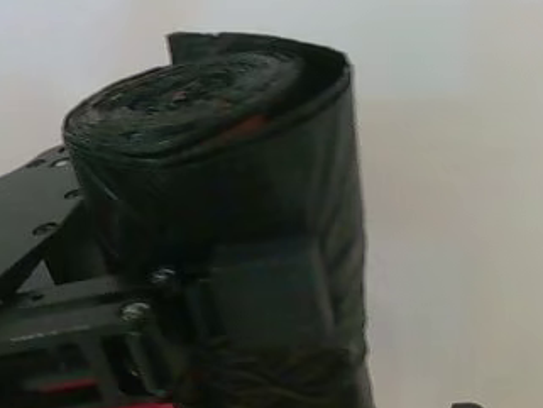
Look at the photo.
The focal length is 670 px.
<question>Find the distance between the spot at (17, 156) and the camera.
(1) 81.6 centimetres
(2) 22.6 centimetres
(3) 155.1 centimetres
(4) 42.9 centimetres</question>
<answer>4</answer>
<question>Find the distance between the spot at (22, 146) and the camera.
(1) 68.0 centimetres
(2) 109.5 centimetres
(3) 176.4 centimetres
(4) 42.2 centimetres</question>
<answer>4</answer>
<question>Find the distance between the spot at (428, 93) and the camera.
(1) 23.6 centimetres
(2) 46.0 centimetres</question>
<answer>1</answer>
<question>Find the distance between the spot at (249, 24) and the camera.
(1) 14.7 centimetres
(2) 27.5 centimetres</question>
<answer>2</answer>
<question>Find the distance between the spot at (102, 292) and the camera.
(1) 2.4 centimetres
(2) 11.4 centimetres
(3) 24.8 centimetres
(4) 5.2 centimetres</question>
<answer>2</answer>
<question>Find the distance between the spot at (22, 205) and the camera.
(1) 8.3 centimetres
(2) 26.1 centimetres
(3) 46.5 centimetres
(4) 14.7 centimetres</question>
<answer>4</answer>
